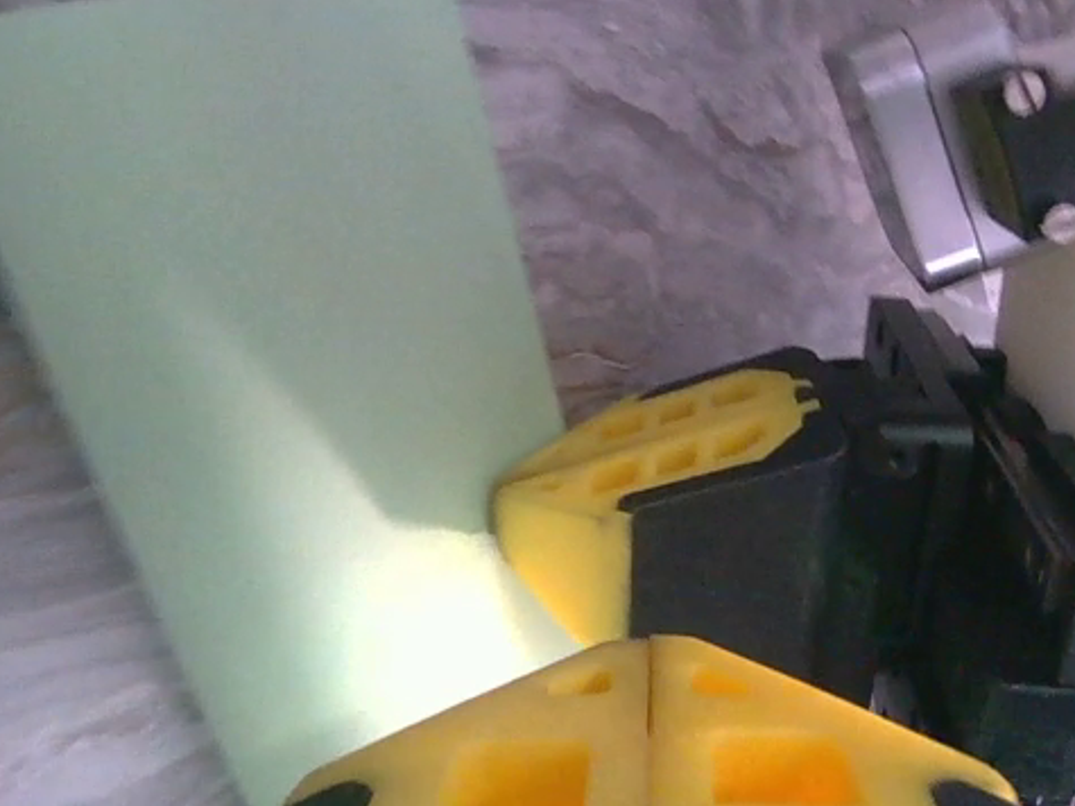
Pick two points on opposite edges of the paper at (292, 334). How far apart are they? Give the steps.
Physical span: about 8.2 cm
Edges: (75, 434), (512, 234)
Span in the image = sqrt((512 - 75)^2 + (434 - 234)^2) = 481 px
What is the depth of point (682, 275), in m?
0.213
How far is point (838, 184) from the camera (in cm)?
25.5
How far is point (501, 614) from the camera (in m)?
0.185
